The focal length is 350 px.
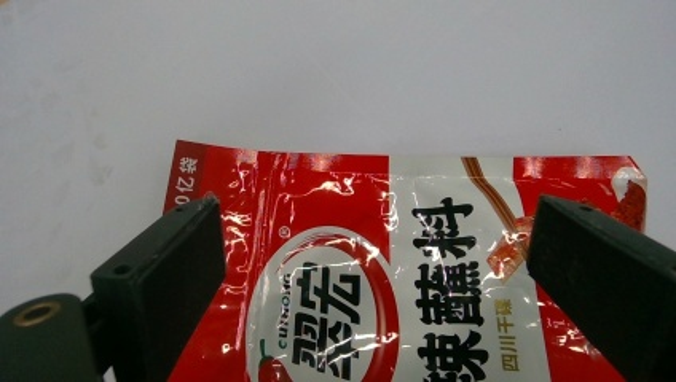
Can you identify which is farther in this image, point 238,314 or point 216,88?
point 216,88

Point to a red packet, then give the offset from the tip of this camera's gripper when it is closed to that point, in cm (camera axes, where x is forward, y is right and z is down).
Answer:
(399, 279), offset (3.5, 1.7, 3.1)

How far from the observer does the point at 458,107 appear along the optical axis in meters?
0.19

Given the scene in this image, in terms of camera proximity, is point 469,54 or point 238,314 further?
point 469,54

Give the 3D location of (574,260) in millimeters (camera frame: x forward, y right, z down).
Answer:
(78, 54, 16)

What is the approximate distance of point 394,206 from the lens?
6.38 inches

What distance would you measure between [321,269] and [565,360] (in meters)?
0.10

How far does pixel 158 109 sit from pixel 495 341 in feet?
0.69

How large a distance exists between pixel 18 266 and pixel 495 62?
10.93 inches

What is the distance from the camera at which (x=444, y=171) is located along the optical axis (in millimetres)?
166

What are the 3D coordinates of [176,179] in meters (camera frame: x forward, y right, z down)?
(0.157, -0.074, -0.005)

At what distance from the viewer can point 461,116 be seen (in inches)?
7.47

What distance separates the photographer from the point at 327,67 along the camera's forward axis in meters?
0.21

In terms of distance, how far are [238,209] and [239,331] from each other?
0.05 metres

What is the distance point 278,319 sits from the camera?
0.474ft

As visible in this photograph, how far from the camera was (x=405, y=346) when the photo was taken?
13.9 centimetres

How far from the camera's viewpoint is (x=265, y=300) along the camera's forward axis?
147mm

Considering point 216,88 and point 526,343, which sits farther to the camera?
point 216,88
